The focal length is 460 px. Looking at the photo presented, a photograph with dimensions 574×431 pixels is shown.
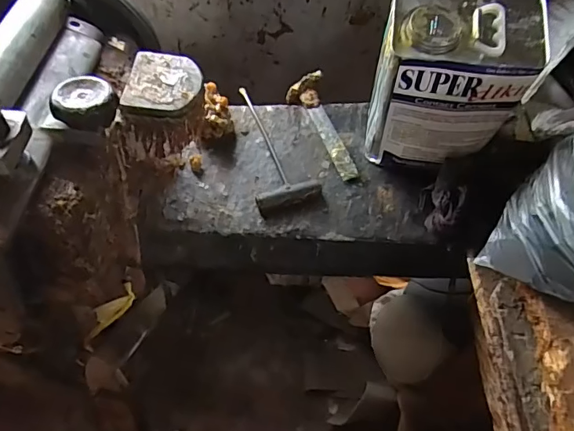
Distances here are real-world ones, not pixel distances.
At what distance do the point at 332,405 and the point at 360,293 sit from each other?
1.084ft

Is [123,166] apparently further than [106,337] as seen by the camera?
No

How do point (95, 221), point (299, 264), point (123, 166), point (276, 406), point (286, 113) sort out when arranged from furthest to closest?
point (276, 406)
point (286, 113)
point (299, 264)
point (123, 166)
point (95, 221)

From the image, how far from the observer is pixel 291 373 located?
1304mm

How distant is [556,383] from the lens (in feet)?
1.483

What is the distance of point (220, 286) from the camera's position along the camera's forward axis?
1.386 m

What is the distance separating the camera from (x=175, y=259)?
650 millimetres

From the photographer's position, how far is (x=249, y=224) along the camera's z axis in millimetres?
633

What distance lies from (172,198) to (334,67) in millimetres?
578

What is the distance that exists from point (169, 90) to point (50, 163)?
0.515ft

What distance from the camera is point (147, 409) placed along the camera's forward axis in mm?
1209

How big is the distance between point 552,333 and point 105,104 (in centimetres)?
49.6

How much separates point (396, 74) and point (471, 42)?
8.3cm

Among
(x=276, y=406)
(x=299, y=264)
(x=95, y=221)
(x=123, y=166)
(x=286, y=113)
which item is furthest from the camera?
(x=276, y=406)

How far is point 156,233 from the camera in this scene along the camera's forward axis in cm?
62.8

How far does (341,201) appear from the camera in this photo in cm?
65.4

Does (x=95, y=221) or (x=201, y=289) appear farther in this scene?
(x=201, y=289)

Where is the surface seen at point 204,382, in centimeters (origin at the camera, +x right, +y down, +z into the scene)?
(-22.7, 46.1, 128.0)

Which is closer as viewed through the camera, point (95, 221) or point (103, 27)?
point (95, 221)

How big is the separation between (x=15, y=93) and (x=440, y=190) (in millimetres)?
485

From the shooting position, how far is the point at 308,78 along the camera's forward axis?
29.32 inches

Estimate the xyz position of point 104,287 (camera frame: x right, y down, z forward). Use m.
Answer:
(-0.206, 0.081, 0.523)

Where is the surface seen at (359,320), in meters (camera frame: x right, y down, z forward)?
(0.194, 0.279, 1.236)
